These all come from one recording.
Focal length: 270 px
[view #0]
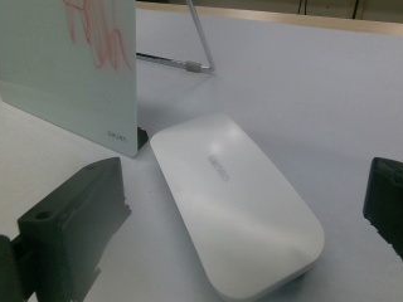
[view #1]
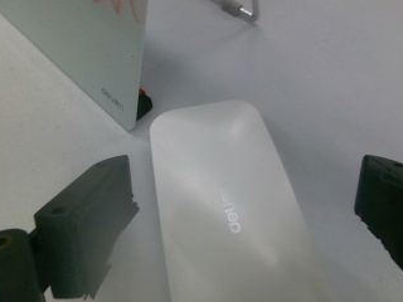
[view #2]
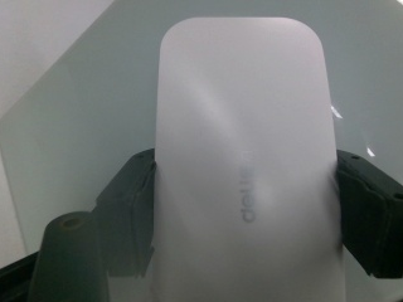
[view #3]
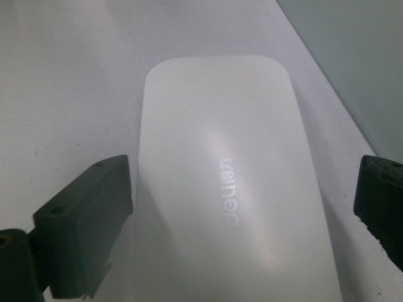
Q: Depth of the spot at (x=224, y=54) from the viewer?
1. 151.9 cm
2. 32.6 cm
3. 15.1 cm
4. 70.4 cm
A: 3
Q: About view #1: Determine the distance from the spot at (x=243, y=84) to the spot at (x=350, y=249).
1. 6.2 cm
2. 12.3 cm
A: 2
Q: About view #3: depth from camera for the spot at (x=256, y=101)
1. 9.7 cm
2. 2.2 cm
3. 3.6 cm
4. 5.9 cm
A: 1
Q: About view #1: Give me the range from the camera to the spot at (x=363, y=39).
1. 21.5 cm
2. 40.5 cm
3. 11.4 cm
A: 1
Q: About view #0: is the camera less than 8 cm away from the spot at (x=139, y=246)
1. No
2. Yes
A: 1
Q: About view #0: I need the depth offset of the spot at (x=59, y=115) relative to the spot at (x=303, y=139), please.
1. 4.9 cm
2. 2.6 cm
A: 1
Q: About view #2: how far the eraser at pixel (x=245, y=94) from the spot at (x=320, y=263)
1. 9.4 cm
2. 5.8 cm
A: 2
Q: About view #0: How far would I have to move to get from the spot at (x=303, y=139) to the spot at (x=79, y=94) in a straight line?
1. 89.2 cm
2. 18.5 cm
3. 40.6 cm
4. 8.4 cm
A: 2
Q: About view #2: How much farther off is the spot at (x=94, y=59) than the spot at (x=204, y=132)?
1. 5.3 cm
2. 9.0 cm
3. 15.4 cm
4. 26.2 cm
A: 2
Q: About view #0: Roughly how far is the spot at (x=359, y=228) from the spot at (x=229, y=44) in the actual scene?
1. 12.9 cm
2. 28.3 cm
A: 2
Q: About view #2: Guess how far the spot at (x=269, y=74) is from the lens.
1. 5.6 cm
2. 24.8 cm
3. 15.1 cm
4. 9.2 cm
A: 4
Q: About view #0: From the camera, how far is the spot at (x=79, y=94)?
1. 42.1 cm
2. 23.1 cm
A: 2
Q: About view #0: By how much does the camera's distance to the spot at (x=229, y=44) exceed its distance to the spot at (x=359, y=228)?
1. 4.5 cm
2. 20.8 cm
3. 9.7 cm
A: 2
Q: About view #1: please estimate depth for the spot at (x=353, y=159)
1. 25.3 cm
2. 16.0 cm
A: 2
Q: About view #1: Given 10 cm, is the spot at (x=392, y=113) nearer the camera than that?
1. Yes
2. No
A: 2
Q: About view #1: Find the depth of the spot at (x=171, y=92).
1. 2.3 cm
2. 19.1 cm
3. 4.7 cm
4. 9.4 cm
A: 2
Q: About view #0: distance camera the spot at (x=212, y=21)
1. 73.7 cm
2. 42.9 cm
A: 2
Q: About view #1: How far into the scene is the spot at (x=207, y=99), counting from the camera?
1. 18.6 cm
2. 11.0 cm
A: 1
